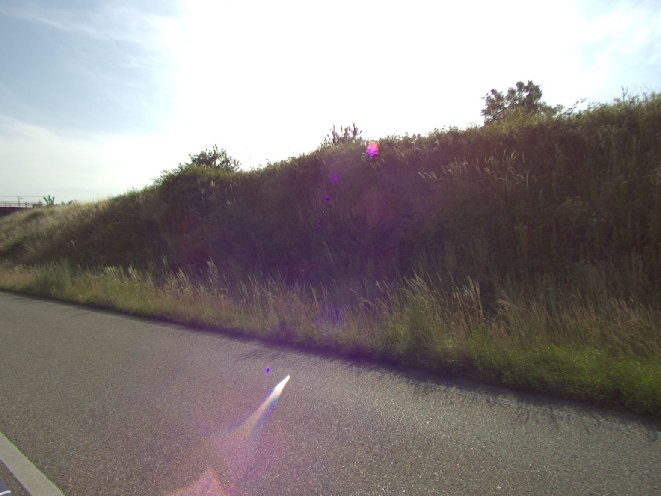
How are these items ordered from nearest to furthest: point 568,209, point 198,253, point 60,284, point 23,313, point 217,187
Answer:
point 568,209
point 23,313
point 60,284
point 198,253
point 217,187

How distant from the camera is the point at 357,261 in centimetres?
1124

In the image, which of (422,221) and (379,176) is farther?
(379,176)

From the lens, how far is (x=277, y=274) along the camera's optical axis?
1242 centimetres

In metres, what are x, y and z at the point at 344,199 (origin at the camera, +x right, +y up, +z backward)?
(0.46, 1.59, -14.57)

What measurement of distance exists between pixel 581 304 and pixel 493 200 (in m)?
4.05

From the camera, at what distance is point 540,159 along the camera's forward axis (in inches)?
458

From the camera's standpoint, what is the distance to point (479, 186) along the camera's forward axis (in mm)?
11658

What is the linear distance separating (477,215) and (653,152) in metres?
4.13

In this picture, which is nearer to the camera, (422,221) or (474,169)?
(422,221)

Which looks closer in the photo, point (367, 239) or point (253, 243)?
point (367, 239)

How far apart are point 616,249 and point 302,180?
11274 millimetres

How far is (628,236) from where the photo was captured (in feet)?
27.3

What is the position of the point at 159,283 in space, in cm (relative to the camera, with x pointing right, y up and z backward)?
(-605, -121, -1478)

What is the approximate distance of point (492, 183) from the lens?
1238 centimetres

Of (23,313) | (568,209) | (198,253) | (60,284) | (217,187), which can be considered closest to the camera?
(568,209)

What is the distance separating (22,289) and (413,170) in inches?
585

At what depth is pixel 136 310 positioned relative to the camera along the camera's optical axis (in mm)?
10033

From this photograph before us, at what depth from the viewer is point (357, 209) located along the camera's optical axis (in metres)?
13.7

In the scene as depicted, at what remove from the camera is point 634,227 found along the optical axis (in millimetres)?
8382

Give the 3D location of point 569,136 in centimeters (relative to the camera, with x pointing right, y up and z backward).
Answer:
(640, 290, -1182)

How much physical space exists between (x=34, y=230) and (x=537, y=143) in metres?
40.1

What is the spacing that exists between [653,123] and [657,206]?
3547 mm
